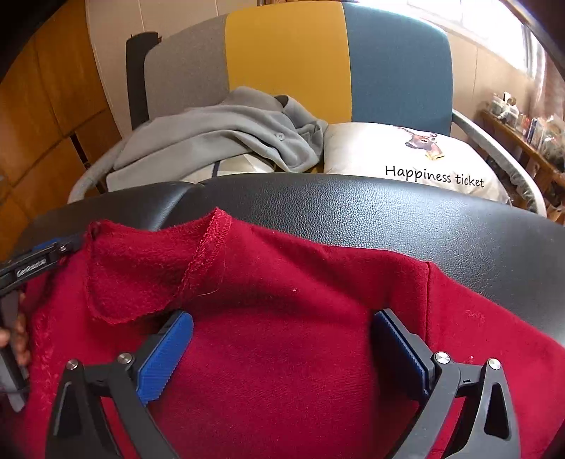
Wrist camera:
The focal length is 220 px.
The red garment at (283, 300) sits 117 mm from the camera.
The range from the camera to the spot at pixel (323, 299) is 117 mm.
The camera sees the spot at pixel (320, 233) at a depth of 159 mm.
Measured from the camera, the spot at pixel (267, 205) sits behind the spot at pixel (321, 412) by 107 mm.
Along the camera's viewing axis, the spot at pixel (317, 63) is 457 mm out.
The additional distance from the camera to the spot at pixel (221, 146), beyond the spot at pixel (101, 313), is 325 mm.
